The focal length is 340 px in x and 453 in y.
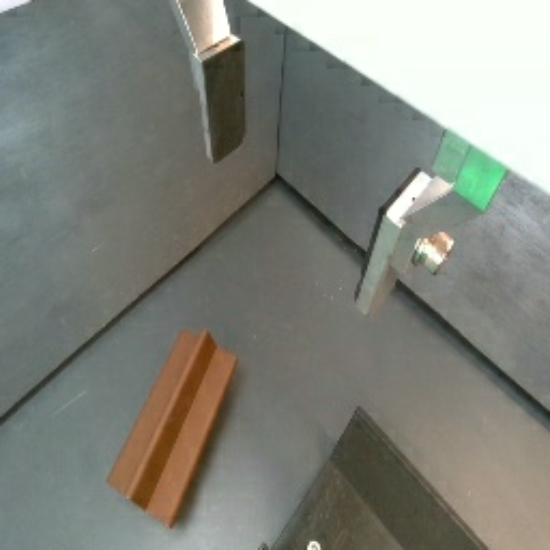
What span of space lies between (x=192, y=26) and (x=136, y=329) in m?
0.24

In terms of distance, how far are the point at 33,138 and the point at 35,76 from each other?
0.04 m

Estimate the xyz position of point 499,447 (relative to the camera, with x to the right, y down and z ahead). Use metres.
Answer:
(0.187, 0.104, 0.270)

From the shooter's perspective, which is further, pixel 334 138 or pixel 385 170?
pixel 334 138

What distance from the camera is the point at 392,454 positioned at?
235 millimetres

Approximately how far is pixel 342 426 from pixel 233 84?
0.22 meters

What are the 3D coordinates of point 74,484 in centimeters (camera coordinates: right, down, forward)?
(-15.2, 12.2, 26.1)

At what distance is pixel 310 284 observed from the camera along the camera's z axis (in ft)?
1.13

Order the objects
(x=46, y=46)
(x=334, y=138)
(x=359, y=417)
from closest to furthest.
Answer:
1. (x=359, y=417)
2. (x=46, y=46)
3. (x=334, y=138)

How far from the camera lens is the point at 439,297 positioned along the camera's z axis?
0.32m

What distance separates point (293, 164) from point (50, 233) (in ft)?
0.83

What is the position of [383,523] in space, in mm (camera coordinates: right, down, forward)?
(83, 133, 240)

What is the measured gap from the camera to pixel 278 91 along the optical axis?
0.40 meters

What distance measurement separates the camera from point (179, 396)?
241 millimetres

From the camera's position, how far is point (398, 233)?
0.344 feet

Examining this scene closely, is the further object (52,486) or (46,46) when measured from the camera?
(46,46)

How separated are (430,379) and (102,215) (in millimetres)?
319

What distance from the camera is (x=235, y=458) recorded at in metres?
0.27

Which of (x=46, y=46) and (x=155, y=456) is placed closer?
(x=155, y=456)

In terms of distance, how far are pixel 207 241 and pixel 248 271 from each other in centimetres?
5.5

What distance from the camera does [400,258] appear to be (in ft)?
0.36

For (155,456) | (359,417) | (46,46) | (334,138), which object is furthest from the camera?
(334,138)

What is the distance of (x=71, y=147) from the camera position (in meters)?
0.30
